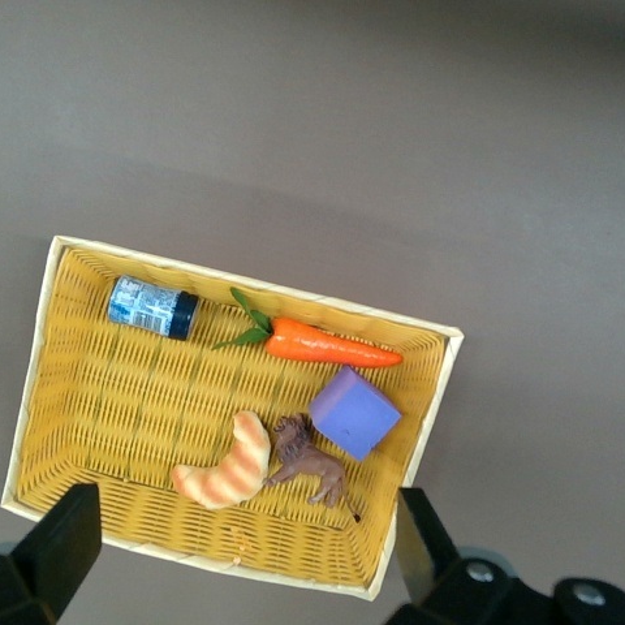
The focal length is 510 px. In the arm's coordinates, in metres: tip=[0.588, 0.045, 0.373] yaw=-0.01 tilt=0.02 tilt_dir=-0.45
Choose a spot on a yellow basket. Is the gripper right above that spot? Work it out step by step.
Yellow basket: pixel (123, 404)
Going straight down, the gripper lands at: (267, 331)
Gap right in the picture ≈ -0.157 m
Gap up in the picture ≈ -0.079 m
Picture right, in the arm's axes = (cos(yaw), sin(yaw)) = (cos(-0.01), sin(-0.01)) = (1.000, -0.010)
Picture up, in the arm's axes = (-sin(yaw), cos(yaw)) = (0.010, 1.000)
Move = gap right × picture right + gap up × picture up = -0.157 × (1.000, -0.010) + (-0.079) × (0.010, 1.000) = (-0.158, -0.077) m
Target = tip + move = (0.588, 0.045) + (-0.158, -0.077) = (0.430, -0.032) m
Distance to move = √((-0.158)² + (-0.077)²) = 0.176 m
Lined up (within 0.02 m)? 0.176 ≥ 0.02, so no
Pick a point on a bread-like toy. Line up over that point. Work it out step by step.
Bread-like toy: pixel (224, 485)
Going straight down, the gripper lands at: (267, 331)
Gap right in the picture ≈ -0.047 m
Gap up in the picture ≈ -0.157 m
Picture right, in the arm's axes = (cos(yaw), sin(yaw)) = (cos(-0.01), sin(-0.01)) = (1.000, -0.010)
Picture up, in the arm's axes = (-sin(yaw), cos(yaw)) = (0.010, 1.000)
Move = gap right × picture right + gap up × picture up = -0.047 × (1.000, -0.010) + (-0.157) × (0.010, 1.000) = (-0.049, -0.157) m
Target = tip + move = (0.588, 0.045) + (-0.049, -0.157) = (0.539, -0.112) m
Distance to move = √((-0.049)² + (-0.157)²) = 0.164 m
Already lined up (within 0.02 m)? 0.164 ≥ 0.02, so no
